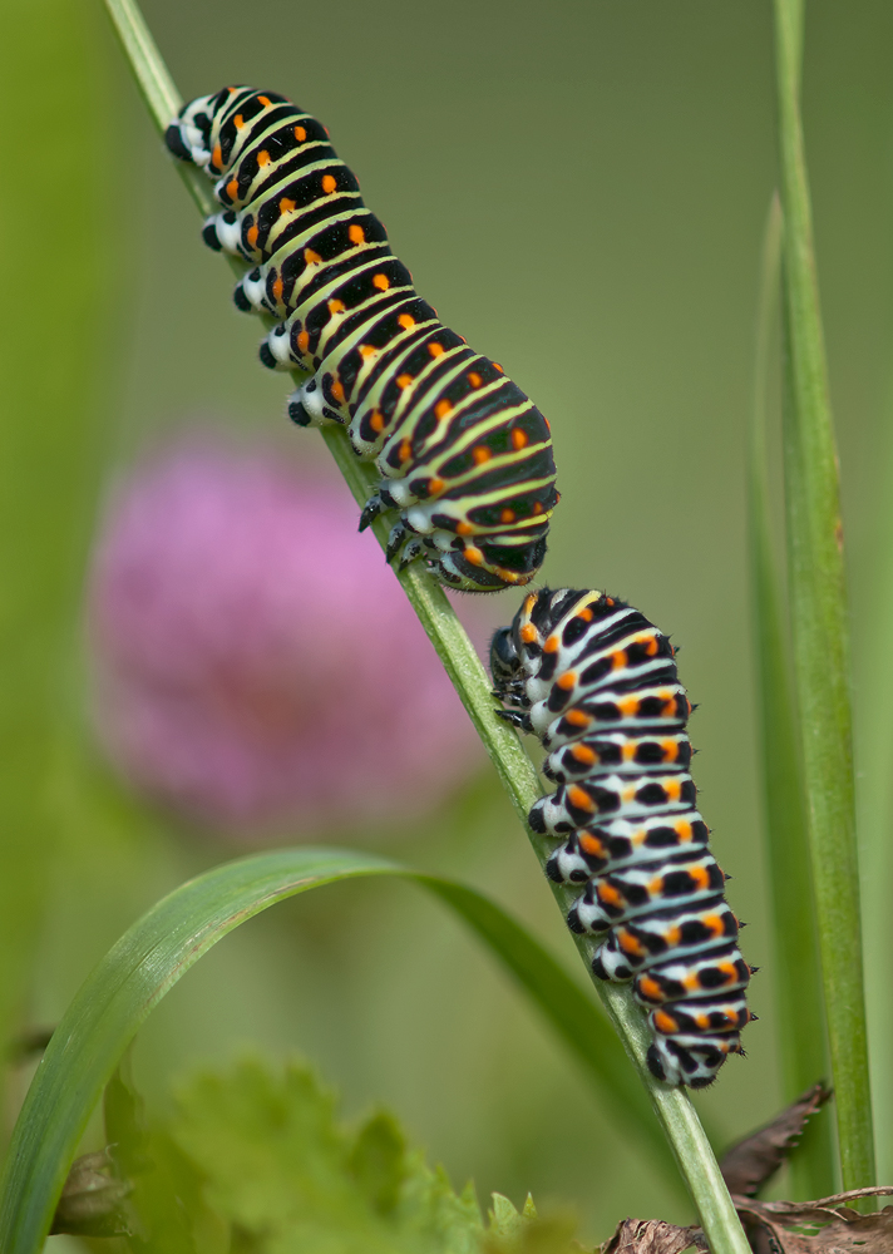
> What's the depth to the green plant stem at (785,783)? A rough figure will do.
Maybe 4 inches.
